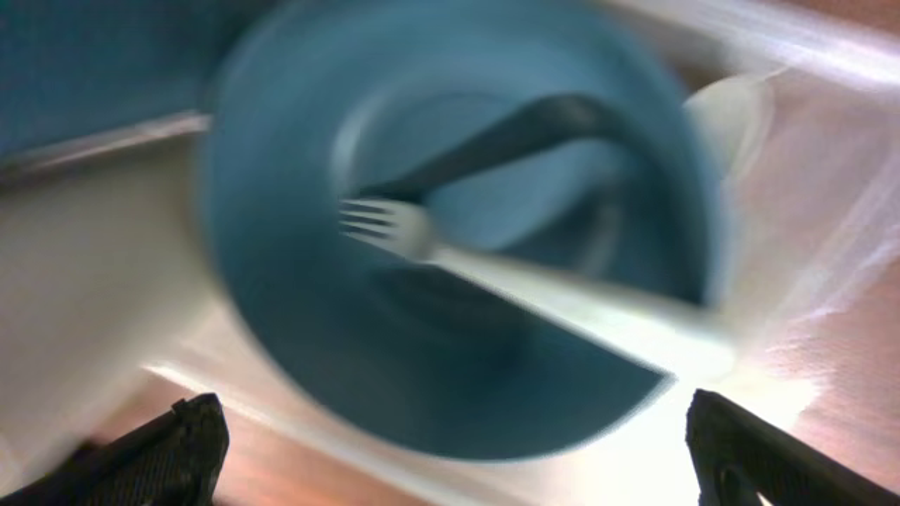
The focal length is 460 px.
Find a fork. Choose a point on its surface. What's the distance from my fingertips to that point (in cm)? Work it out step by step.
Where the fingertips would meet: at (445, 419), depth: about 9.5 cm
Fork: at (661, 332), depth: about 12.9 cm
Ahead = object depth - fingertip depth = 12.9 - 9.5 = 3.4 cm
Right of the fingertips: about 6.1 cm
Down from the fingertips: about -1.2 cm
Total distance = sqrt(ahead^2 + right^2 + down^2) = sqrt(3.4^2 + 6.1^2 + (-1.2)^2) = 7.1 cm
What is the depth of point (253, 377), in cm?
33.3
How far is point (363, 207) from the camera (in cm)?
20.9
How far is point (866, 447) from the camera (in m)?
0.226
